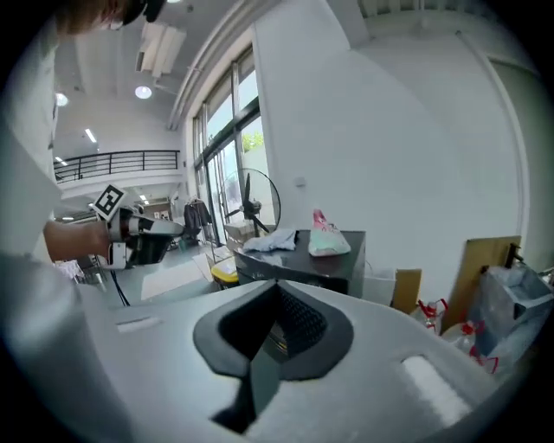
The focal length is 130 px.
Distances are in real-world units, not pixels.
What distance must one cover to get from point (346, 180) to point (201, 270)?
8.532 feet

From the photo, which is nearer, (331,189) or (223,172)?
(331,189)

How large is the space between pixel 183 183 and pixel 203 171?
4.567 feet

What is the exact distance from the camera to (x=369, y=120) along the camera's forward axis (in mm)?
683

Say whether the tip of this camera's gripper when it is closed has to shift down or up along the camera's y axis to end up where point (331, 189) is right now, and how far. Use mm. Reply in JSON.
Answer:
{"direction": "up", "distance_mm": 279}

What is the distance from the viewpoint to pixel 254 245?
24.84 inches

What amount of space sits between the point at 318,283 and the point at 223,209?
8.927 ft

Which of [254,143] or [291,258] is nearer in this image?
[291,258]

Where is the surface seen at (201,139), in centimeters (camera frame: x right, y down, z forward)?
(-221.3, -226.2, 317.2)

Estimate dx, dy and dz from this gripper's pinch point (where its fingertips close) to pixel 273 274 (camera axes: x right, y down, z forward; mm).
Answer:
(-4, 160, 351)

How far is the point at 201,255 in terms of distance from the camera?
2.85 metres

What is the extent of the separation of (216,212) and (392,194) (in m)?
3.36

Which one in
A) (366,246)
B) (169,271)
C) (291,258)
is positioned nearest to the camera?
(291,258)

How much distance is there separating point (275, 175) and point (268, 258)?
1014mm

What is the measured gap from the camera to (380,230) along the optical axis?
31.12 inches

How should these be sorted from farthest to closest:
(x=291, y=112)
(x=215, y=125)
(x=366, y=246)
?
(x=215, y=125)
(x=291, y=112)
(x=366, y=246)

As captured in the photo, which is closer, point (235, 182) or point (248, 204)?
point (248, 204)

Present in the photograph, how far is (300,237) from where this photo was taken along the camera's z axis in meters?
0.73

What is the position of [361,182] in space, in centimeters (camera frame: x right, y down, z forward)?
(60.7, -25.2, 82.8)

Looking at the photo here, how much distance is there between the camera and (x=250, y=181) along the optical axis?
1.21 meters

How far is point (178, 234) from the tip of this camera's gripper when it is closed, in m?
0.21

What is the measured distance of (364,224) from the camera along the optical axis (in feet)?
2.83

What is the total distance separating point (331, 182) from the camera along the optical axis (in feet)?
3.20

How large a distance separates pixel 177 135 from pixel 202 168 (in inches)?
100.40

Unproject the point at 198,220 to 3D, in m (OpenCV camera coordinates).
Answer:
(-2.010, 0.081, 3.055)

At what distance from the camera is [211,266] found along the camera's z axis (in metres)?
1.62

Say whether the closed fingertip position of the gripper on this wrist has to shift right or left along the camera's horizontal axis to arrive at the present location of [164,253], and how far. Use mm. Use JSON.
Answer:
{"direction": "left", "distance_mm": 221}
